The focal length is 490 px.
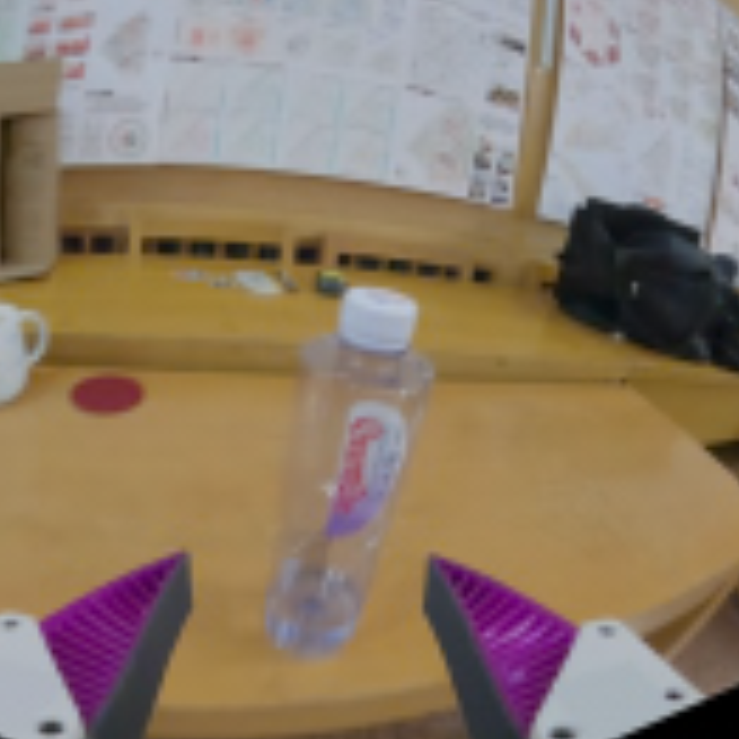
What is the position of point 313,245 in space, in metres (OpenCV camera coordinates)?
(-0.121, -0.275, 1.066)

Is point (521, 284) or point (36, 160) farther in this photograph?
point (521, 284)

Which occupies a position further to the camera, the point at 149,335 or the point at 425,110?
the point at 425,110

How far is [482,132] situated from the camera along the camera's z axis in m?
1.062

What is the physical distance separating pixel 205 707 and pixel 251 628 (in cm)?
7.0

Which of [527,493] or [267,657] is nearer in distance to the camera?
[267,657]

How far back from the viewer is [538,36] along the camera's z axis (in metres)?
0.986

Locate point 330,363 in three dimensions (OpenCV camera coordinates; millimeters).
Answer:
(-16, -2, 206)

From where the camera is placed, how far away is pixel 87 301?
0.644 m

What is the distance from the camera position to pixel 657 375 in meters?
0.891

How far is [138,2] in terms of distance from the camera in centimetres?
72.1

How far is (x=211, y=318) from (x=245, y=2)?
71.2 centimetres

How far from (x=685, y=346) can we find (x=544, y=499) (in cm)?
73.7

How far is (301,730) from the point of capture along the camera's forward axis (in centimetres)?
26.4

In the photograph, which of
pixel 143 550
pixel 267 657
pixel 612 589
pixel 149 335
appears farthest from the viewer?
pixel 149 335

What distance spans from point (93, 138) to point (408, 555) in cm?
97.3

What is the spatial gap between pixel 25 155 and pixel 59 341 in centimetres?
44.8

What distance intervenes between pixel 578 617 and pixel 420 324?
1.779ft

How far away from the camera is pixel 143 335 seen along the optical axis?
22.57 inches

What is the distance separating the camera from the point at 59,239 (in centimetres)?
90.6

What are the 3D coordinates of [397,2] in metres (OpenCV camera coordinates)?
(0.091, -0.815, 0.873)

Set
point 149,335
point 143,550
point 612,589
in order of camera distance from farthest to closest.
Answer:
point 149,335, point 612,589, point 143,550

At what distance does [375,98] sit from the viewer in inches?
37.90
